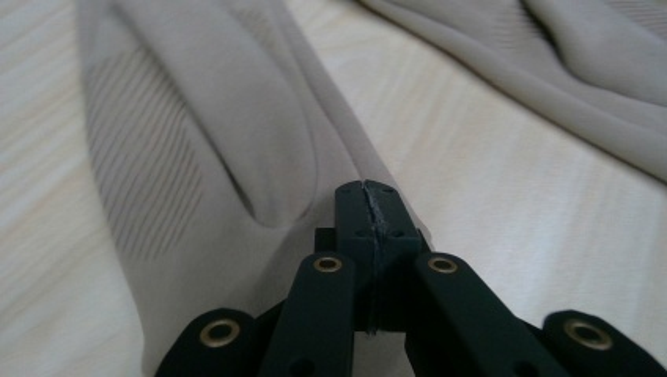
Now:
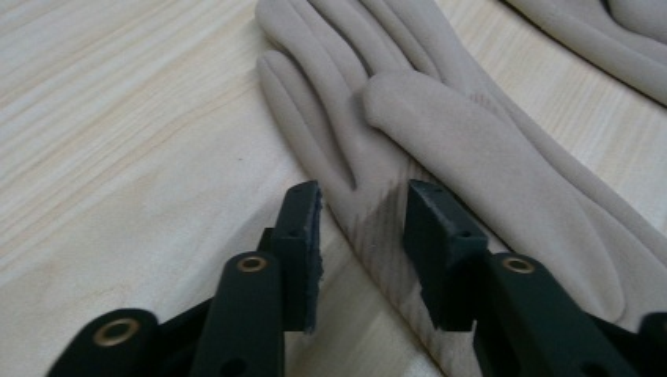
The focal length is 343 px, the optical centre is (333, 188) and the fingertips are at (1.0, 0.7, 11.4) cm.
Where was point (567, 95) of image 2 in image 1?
[525, 160]
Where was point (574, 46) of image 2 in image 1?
[528, 101]
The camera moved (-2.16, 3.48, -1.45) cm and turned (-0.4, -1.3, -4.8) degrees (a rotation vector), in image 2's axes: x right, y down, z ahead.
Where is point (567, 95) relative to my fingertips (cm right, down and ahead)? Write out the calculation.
In image 1: (525, 160)
Lens distortion: small
With the camera's turn undone = (525, 160) rotated by (0.4, 1.3, 4.8) degrees = (537, 174)
Parallax in y = 174 - 95 = 79 px
Pixels from centre = 174 - 188 = -14 px
Depth = (focal length * move down - pixels from centre * move ahead) / parallax = (343 * 3.48 - (-14) * (-1.45)) / 79 = (1193.64 - 20.3) / 79 = 1173.34 / 79 = 14.9 cm
Right of the camera = (x - centre x) * depth / focal length = (567 - 333) * 14.9 / 343 = 10.2 cm
Down from the camera = (y - centre y) * depth / focal length = (95 - 188) * 14.9 / 343 = -4.0 cm
Offset = (right, down, depth) - fingertips = (10.2, -4.0, 14.9) - (1.0, 0.7, 11.4) = (9.2, -4.7, 3.5) cm
Would closing now pinch that exact spot? no
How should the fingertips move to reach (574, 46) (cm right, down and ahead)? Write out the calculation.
In image 1: (528, 101)
Lens distortion: small
With the camera's turn undone = (528, 101) rotated by (0.4, 1.3, 4.8) degrees = (546, 114)
Parallax in y = 114 - 46 = 68 px
Pixels from centre = 114 - 188 = -74 px
Depth = (focal length * move down - pixels from centre * move ahead) / parallax = (343 * 3.48 - (-74) * (-1.45)) / 68 = (1193.64 - 107.3) / 68 = 1086.34 / 68 = 16.0 cm
Right of the camera ~ 11.4 cm
Down from the camera ~ -6.7 cm
Offset = (right, down, depth) - fingertips = (11.4, -6.7, 16.0) - (1.0, 0.7, 11.4) = (10.4, -7.4, 4.6) cm
Would closing now pinch that exact spot? no
